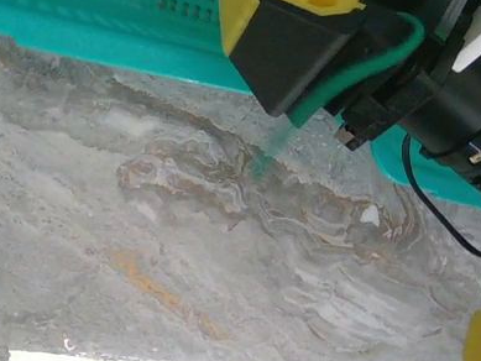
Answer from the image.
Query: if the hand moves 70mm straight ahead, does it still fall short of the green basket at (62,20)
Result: Yes.
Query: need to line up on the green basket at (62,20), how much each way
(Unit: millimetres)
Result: 73 left and 32 up
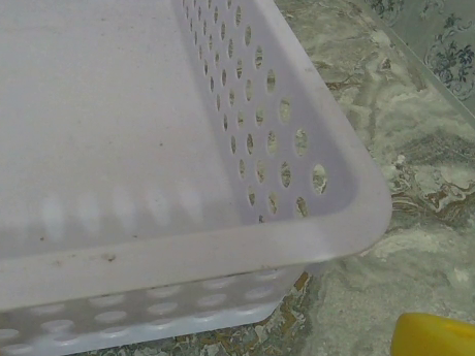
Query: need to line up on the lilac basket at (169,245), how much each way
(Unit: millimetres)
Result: 5 left and 27 up
